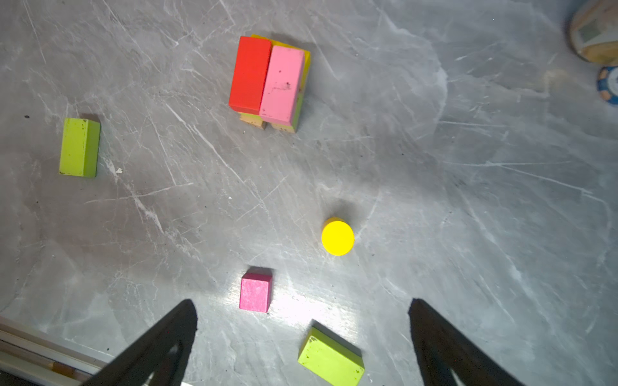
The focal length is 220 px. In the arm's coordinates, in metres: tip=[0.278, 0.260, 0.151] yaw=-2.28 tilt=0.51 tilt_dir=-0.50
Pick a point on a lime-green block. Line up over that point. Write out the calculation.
Lime-green block: at (82, 130)
Where the gripper would land: (314, 241)
Error right in the image ~ -0.256 m
Error up in the image ~ 0.115 m
Image right, in the arm's axes = (cos(yaw), sin(yaw)) = (cos(-2.28), sin(-2.28)) = (-0.651, -0.759)
Image up, in the arm's axes = (-sin(yaw), cos(yaw)) = (0.759, -0.651)
Move = error right * image right + error up * image up = -0.256 * (-0.651, -0.759) + 0.115 * (0.759, -0.651) = (0.254, 0.119) m
Target = tip + move = (0.278, 0.260) + (0.254, 0.119) = (0.532, 0.379) m
Distance to move = sqrt(0.254**2 + 0.119**2) = 0.280 m
Already lined up (within 0.02 m)? 0.280 >= 0.02, so no
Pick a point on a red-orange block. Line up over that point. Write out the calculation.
Red-orange block: at (252, 57)
Where the gripper would land: (314, 241)
Error right in the image ~ -0.052 m
Error up in the image ~ 0.162 m
Image right, in the arm's axes = (cos(yaw), sin(yaw)) = (cos(-2.28), sin(-2.28)) = (-0.651, -0.759)
Image up, in the arm's axes = (-sin(yaw), cos(yaw)) = (0.759, -0.651)
Move = error right * image right + error up * image up = -0.052 * (-0.651, -0.759) + 0.162 * (0.759, -0.651) = (0.157, -0.066) m
Target = tip + move = (0.278, 0.260) + (0.157, -0.066) = (0.435, 0.194) m
Distance to move = sqrt(0.157**2 + (-0.066)**2) = 0.170 m
Already lined up (within 0.02 m)? 0.170 >= 0.02, so no
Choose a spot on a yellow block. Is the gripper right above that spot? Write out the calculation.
Yellow block: at (338, 235)
Where the gripper would land: (314, 241)
Error right in the image ~ 0.023 m
Error up in the image ~ 0.012 m
Image right, in the arm's axes = (cos(yaw), sin(yaw)) = (cos(-2.28), sin(-2.28)) = (-0.651, -0.759)
Image up, in the arm's axes = (-sin(yaw), cos(yaw)) = (0.759, -0.651)
Move = error right * image right + error up * image up = 0.023 * (-0.651, -0.759) + 0.012 * (0.759, -0.651) = (-0.006, -0.025) m
Target = tip + move = (0.278, 0.260) + (-0.006, -0.025) = (0.272, 0.235) m
Distance to move = sqrt((-0.006)**2 + (-0.025)**2) = 0.026 m
Lined up (within 0.02 m)? 0.026 >= 0.02, so no
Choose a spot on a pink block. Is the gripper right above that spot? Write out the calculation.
Pink block: at (277, 106)
Where the gripper would land: (314, 241)
Error right in the image ~ -0.029 m
Error up in the image ~ 0.120 m
Image right, in the arm's axes = (cos(yaw), sin(yaw)) = (cos(-2.28), sin(-2.28)) = (-0.651, -0.759)
Image up, in the arm's axes = (-sin(yaw), cos(yaw)) = (0.759, -0.651)
Move = error right * image right + error up * image up = -0.029 * (-0.651, -0.759) + 0.120 * (0.759, -0.651) = (0.110, -0.056) m
Target = tip + move = (0.278, 0.260) + (0.110, -0.056) = (0.388, 0.204) m
Distance to move = sqrt(0.110**2 + (-0.056)**2) = 0.123 m
Lined up (within 0.02 m)? 0.123 >= 0.02, so no
